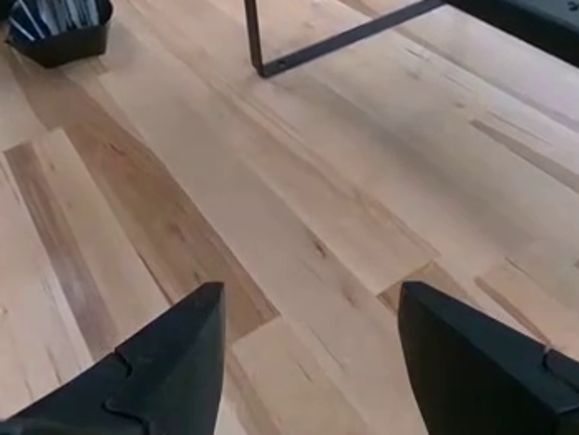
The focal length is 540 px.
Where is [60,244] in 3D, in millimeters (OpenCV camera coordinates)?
(-134, 16, 309)

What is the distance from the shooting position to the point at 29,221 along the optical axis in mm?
325

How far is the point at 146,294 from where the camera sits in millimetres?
280

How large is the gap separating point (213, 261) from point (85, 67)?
25.3 centimetres

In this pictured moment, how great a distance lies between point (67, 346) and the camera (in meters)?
0.262

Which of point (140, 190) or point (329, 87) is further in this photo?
point (329, 87)

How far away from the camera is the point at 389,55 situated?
419 mm

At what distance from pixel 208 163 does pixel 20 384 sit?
16.8 centimetres

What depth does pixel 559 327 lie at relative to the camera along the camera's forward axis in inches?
9.82

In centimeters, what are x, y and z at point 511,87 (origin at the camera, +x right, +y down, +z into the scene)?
(15.4, -9.1, 37.8)

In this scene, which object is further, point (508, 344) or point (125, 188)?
point (125, 188)

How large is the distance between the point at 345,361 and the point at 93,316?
0.130 metres

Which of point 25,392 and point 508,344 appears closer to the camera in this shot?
point 508,344

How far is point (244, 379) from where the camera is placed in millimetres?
244

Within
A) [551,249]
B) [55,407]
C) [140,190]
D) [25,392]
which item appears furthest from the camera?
[140,190]

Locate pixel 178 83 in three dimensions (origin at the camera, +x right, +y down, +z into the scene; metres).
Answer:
(-0.087, -0.104, 0.417)

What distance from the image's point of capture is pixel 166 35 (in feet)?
1.547

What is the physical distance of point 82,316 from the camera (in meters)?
0.273

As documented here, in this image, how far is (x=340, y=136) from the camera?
356 millimetres

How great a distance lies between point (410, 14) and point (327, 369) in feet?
1.100

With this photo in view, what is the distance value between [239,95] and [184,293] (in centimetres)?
17.8

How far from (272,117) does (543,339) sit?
221 millimetres

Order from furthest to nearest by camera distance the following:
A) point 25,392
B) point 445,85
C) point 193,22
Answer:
point 193,22
point 445,85
point 25,392
